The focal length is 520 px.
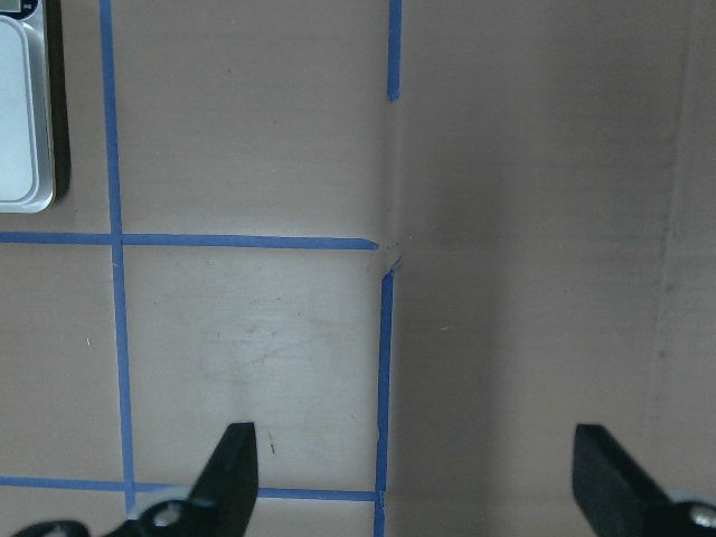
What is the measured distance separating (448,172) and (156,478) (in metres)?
0.384

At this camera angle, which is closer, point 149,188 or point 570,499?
point 149,188

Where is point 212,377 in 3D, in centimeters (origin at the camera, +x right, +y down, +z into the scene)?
(-13.4, 9.6, 46.7)

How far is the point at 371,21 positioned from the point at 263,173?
0.153m

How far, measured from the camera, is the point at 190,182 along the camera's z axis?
444mm

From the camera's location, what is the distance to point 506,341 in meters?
0.457

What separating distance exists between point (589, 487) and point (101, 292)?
17.11 inches

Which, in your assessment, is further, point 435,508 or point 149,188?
point 435,508

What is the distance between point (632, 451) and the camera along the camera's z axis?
0.469m

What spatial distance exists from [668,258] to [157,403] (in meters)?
0.468

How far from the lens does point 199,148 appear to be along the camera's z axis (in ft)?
1.442

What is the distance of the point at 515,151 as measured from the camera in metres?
0.435

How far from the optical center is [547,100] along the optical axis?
429mm

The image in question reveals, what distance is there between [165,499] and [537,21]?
1.748 ft

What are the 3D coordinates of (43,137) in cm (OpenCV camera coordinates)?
(-25.4, -10.7, 41.3)

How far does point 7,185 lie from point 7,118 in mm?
53

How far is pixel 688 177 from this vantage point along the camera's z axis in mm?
435

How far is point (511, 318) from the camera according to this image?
0.454 metres

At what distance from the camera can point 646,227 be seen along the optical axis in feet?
1.448

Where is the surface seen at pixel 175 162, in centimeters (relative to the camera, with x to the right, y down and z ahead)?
(-15.8, -9.2, 44.1)

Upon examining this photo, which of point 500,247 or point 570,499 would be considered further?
point 570,499
